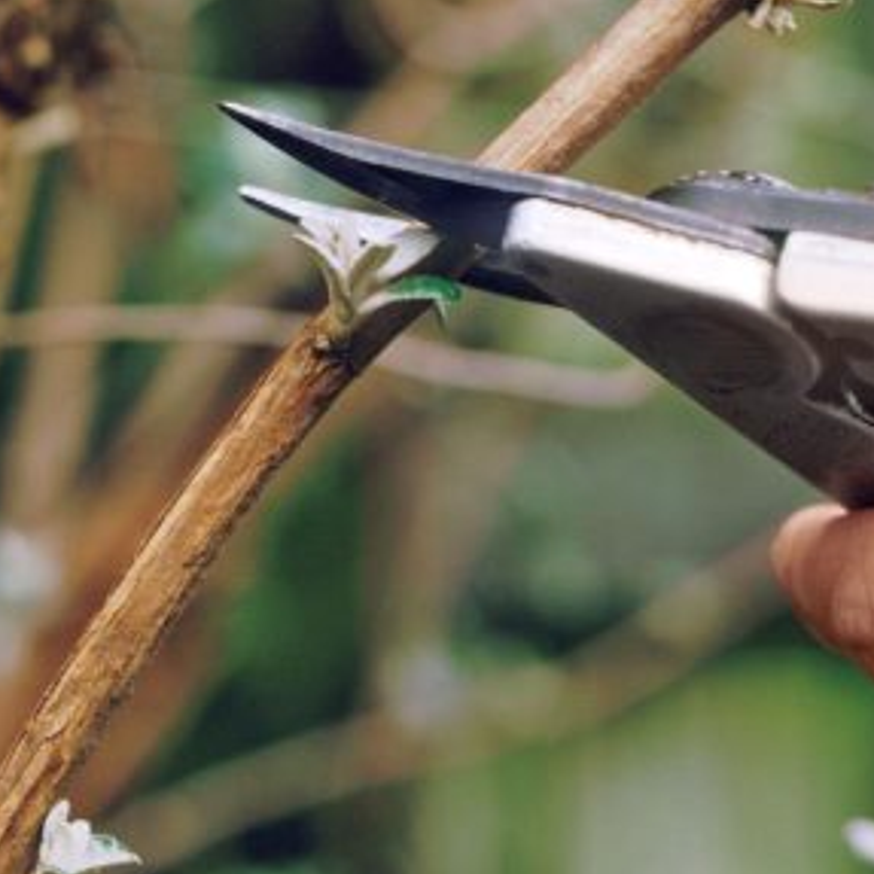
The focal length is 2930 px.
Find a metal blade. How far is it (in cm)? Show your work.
Position in the image: (464, 184)
Edges: (220, 105), (768, 251)
Span in the image = √((768 - 220)² + (251 - 105)²) = 567 px
Physical span ≈ 7.7 cm
Distance from the camera = focal length × physical span / span in the image = 2930 × 7.7 / 567 = 39.8 cm
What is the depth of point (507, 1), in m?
0.865
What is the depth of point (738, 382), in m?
0.415
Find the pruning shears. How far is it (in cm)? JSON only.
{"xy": [808, 306], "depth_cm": 39.0}
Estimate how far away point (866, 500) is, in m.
0.439
